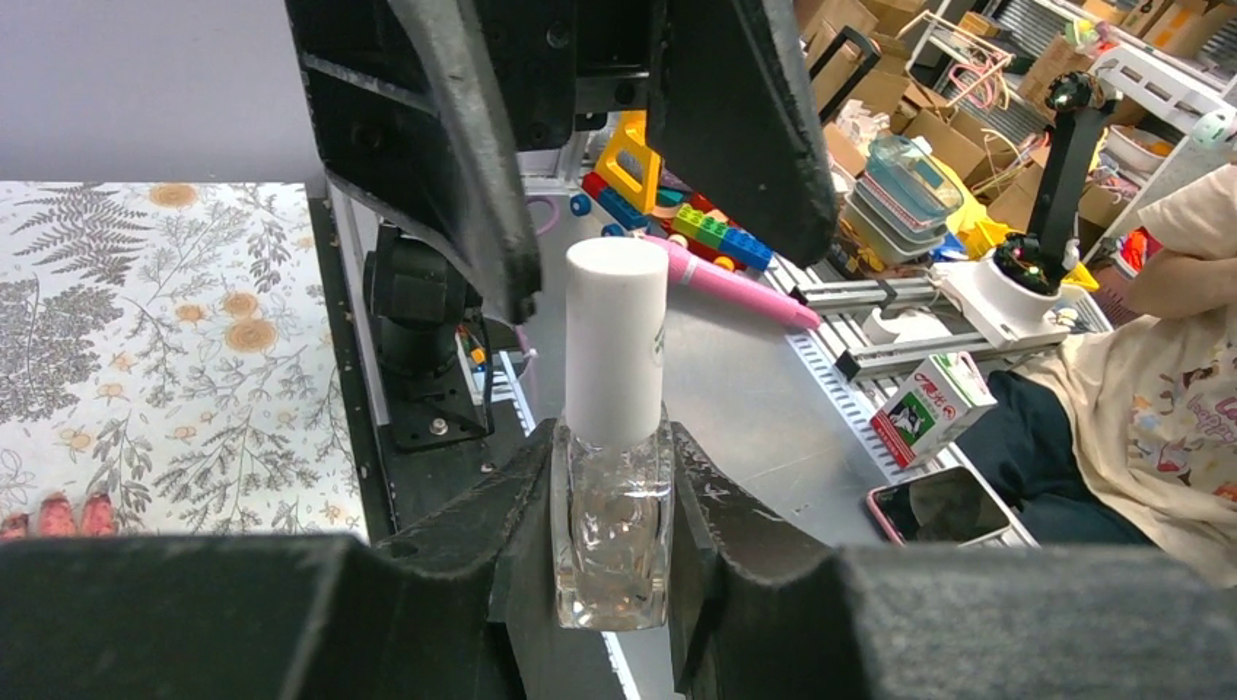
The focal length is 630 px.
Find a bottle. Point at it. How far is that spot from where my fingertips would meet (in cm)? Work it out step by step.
Where the fingertips would meet: at (612, 435), depth ≈ 14.9 cm
Bottle: at (611, 463), depth ≈ 10.5 cm
Forward = object depth - fingertip depth = 10.5 - 14.9 = -4.4 cm
Right of the fingertips ≈ 0.1 cm
Down from the fingertips ≈ -0.1 cm
Distance = √(forward² + right² + down²) = √((-4.4)² + 0.1² + (-0.1)²) = 4.4 cm
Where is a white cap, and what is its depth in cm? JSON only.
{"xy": [616, 266], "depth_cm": 9.1}
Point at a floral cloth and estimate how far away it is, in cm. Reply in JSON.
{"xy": [174, 407], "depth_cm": 48.0}
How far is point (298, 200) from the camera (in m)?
0.680
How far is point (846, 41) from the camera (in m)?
1.611
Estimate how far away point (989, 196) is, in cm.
295.5
